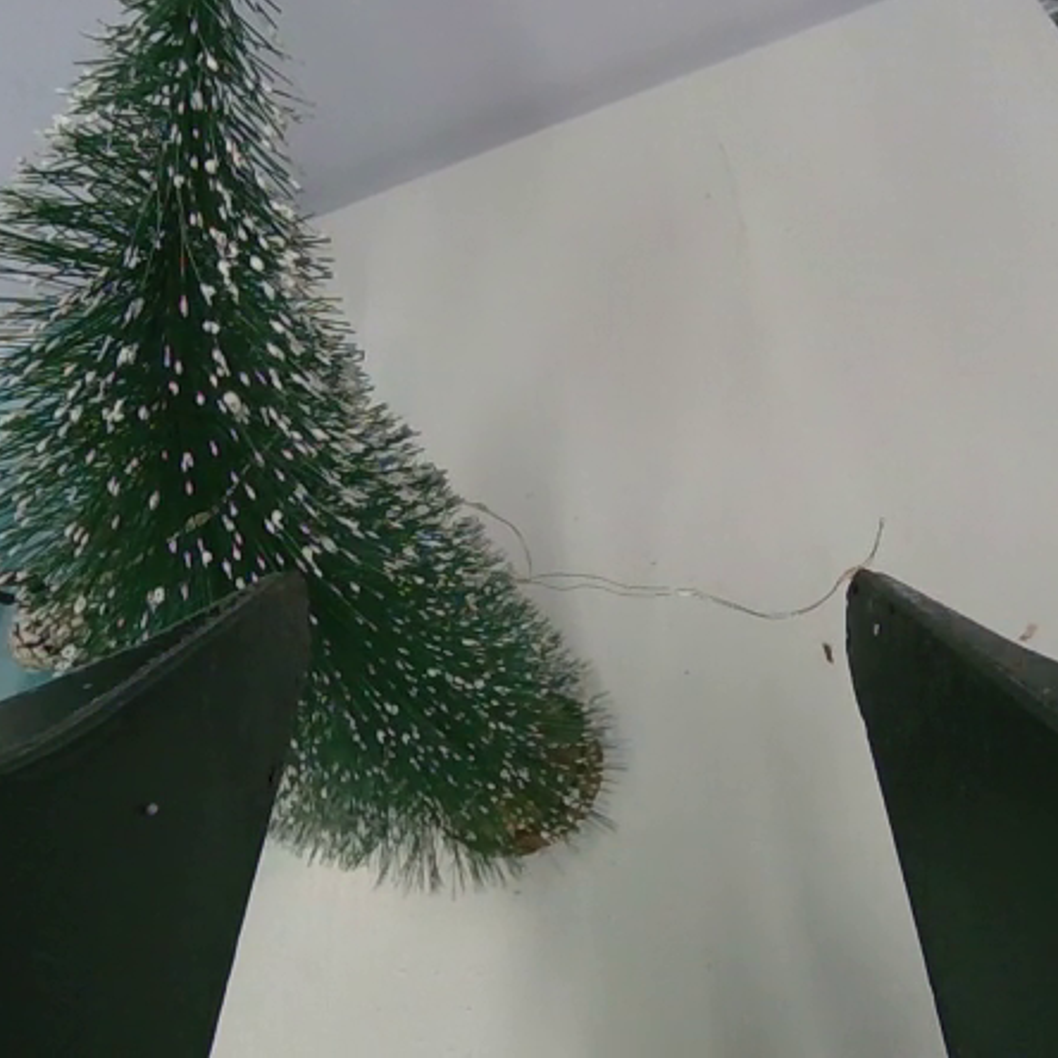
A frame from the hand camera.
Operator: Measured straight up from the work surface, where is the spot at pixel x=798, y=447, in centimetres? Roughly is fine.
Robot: It's 0 cm up.
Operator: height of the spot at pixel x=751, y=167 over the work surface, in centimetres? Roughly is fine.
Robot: It's 0 cm up.
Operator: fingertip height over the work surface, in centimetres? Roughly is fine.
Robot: I'd estimate 29 cm.
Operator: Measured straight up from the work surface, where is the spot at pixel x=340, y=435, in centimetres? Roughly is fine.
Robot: Its height is 30 cm.
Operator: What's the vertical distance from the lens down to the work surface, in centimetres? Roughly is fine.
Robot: The camera is at 42 cm.
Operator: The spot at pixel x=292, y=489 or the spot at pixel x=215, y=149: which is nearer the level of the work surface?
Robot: It's the spot at pixel x=292, y=489.
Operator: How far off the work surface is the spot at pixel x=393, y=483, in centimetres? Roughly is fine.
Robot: Its height is 28 cm.
